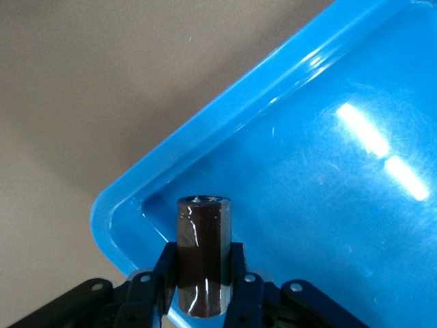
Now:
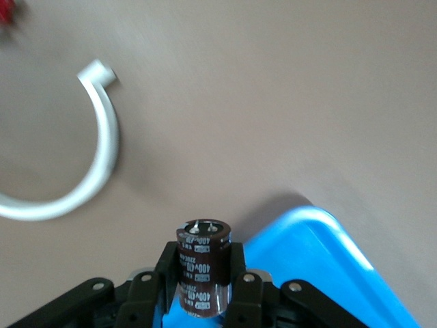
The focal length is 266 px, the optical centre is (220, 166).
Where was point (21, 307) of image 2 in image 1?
out of view
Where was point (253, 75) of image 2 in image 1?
out of view
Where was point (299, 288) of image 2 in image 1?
on the gripper
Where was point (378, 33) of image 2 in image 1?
out of view
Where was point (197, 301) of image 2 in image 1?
moved
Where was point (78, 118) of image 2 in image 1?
out of view
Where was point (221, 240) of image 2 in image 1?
moved
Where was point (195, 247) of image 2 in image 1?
moved
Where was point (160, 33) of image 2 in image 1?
out of view
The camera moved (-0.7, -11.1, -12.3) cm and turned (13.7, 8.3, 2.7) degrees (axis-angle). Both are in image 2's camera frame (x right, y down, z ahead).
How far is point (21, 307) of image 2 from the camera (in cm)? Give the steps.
Match in image 1: out of view, so can't triangulate
Depth by eye ≈ 28.7 cm
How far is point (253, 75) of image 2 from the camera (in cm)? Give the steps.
Match in image 1: out of view, so can't triangulate
Depth by eye ≈ 26.9 cm
